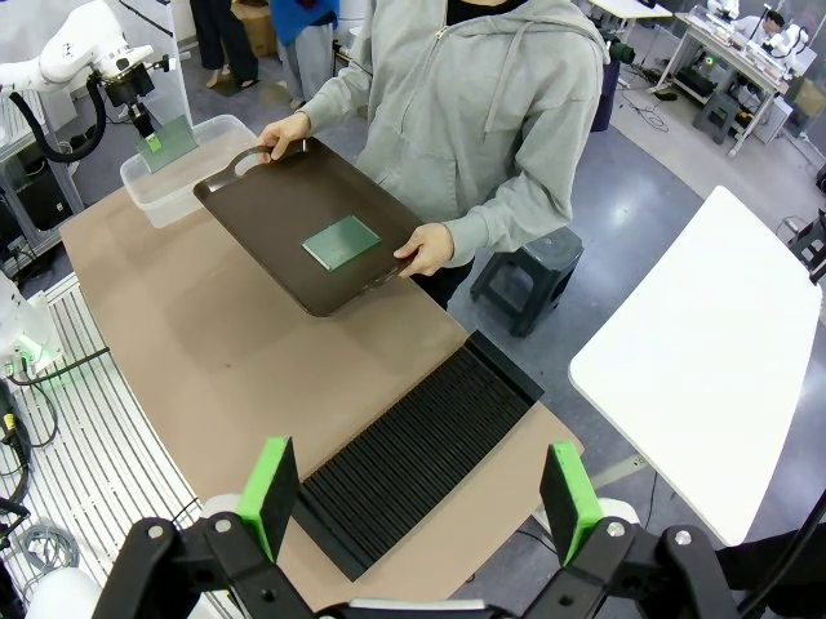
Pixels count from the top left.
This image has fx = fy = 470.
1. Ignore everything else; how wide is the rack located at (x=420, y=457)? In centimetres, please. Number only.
17.9
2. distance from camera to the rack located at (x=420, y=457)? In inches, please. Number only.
30.4
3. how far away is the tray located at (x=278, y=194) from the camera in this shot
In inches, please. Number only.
32.8
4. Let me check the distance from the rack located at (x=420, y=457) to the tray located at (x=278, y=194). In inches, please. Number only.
21.5
